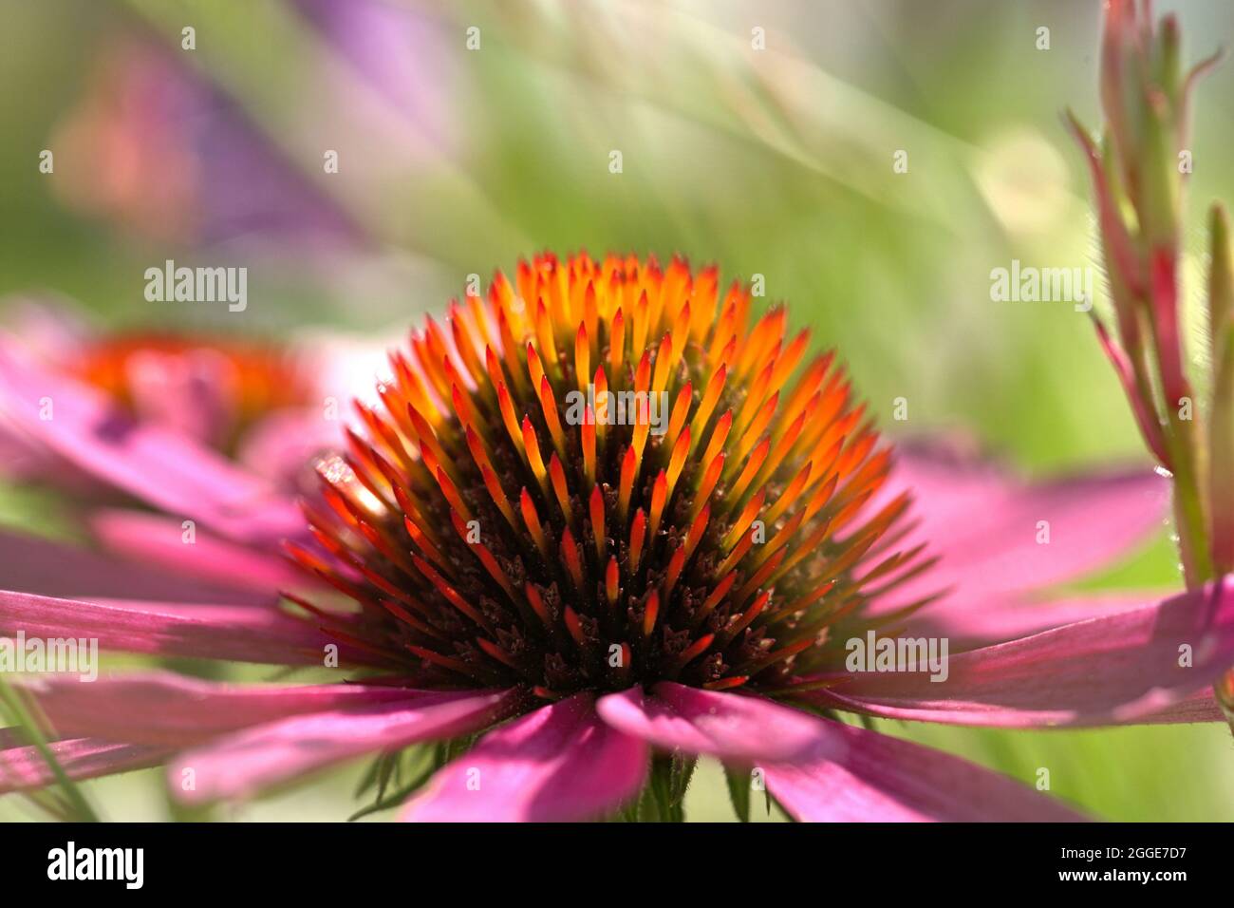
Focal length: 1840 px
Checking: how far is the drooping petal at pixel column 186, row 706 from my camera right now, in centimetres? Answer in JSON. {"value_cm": 9.9}
